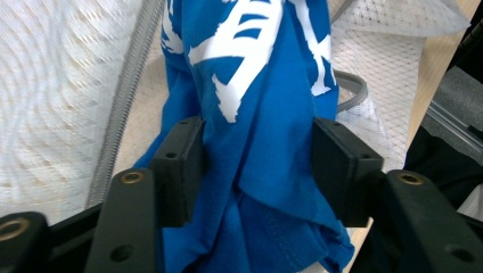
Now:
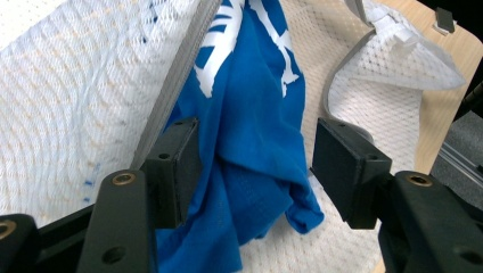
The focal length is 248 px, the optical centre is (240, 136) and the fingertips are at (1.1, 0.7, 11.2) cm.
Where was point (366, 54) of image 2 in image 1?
[362, 1]
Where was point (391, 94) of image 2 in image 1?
[390, 46]
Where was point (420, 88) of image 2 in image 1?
[422, 35]
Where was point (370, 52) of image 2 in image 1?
[367, 0]
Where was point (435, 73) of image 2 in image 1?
[437, 17]
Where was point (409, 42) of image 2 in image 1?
out of view
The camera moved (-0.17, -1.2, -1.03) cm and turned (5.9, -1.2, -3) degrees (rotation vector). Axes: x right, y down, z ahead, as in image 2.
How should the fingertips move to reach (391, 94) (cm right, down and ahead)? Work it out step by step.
Match in image 1: (390, 46)
Lens distortion: small, but there's too little parallax to triangulate reliably
Depth by eye ≈ 23.2 cm
Right of the camera ≈ 14.3 cm
Down from the camera ≈ -3.9 cm
From the fingertips = (right, down, depth) − fingertips = (14.3, -3.9, 23.2) − (1.1, 0.7, 11.2) = (13.2, -4.6, 12.0) cm
If I closed now, would that point be between the fingertips? no
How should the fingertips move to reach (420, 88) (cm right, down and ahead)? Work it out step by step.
Match in image 1: (422, 35)
Lens distortion: small
Corrected for the turn = (422, 35) rotated by (-5.9, 1.2, 3) degrees = (428, 72)
Disparity in y = 72 − 88 = -16 px
Pixels from centre = 72 − 136 = -64 px
Depth = (focal length × move down − pixels from centre × move ahead) / disparity = (248 × (-1.2) − (-64) × (-1.03)) / (-16) = (-297.6 − 65.92) / (-16) = -363.52 / (-16) = 22.7 cm
Right of the camera ≈ 16.7 cm
Down from the camera ≈ -4.5 cm
From the fingertips = (right, down, depth) − fingertips = (16.7, -4.5, 22.7) − (1.1, 0.7, 11.2) = (15.6, -5.2, 11.5) cm
If I closed now, would that point be between the fingertips? no
